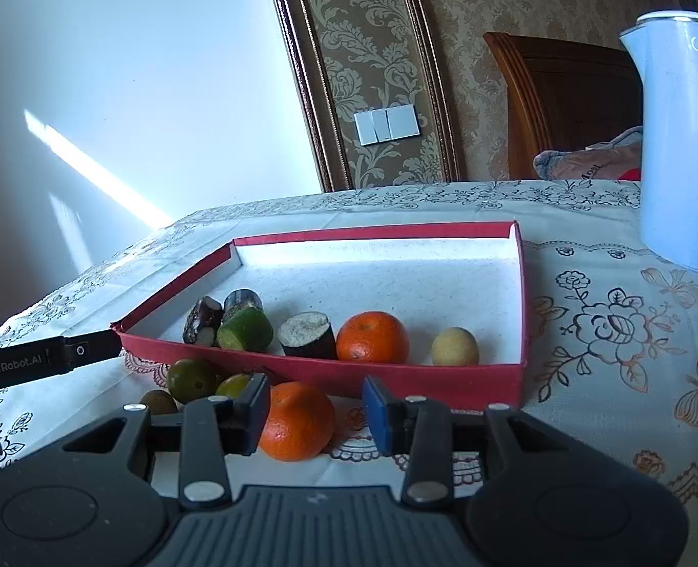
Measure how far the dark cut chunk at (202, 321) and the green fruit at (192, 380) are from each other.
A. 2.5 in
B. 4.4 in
A
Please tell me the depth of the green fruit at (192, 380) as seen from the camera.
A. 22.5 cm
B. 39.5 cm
A
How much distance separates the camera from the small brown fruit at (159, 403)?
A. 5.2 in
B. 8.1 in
B
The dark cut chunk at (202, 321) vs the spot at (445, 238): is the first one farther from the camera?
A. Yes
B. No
B
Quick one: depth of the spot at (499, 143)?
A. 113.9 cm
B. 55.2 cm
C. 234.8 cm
A
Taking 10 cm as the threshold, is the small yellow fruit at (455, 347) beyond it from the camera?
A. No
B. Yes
B
